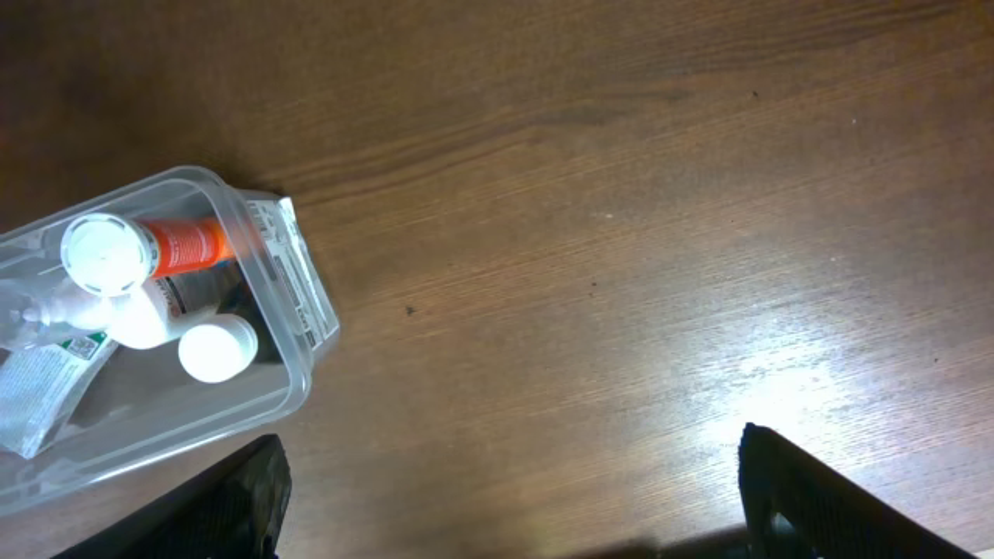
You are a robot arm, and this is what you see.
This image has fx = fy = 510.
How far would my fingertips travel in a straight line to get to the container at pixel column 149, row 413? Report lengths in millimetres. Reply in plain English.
The distance separating the container at pixel column 149, row 413 from the fingertips is 376 millimetres.

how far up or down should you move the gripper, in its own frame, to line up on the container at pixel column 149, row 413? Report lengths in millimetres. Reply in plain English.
The up/down offset of the container at pixel column 149, row 413 from the tool axis, in the end effector's frame, is 172 millimetres down.

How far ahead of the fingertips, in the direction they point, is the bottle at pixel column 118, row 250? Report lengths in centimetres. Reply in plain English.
Along where the gripper points, the separation between its tips and the bottle at pixel column 118, row 250 is 11.7 centimetres.

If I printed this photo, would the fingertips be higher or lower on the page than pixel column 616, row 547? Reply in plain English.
In the photo, the fingertips appear higher than pixel column 616, row 547.

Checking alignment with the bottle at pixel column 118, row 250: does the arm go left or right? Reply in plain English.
The side of the gripper that the bottle at pixel column 118, row 250 is on is the left.

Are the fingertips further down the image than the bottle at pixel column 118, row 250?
Yes.

